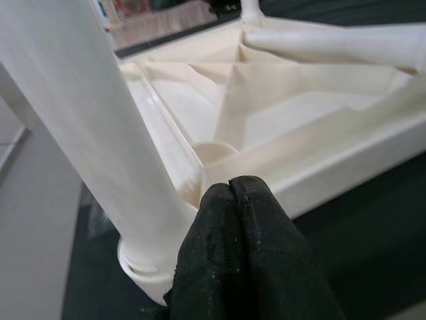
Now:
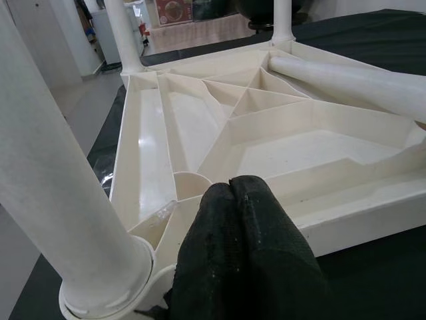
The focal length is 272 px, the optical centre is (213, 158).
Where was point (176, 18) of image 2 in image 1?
[135, 11]
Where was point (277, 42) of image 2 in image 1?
[248, 19]
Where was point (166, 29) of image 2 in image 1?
[125, 23]
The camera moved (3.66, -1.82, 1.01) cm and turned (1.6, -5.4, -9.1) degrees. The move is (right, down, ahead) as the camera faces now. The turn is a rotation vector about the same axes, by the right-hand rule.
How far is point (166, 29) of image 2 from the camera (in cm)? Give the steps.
Same point in image 1: (125, 23)
Lens distortion: small
Corrected for the turn = (125, 23) rotated by (-1.6, 5.4, 9.1) degrees = (174, 25)
Disparity in x = 174 − 166 = 8 px, too small to triangulate
Depth by eye ≈ 117.7 cm
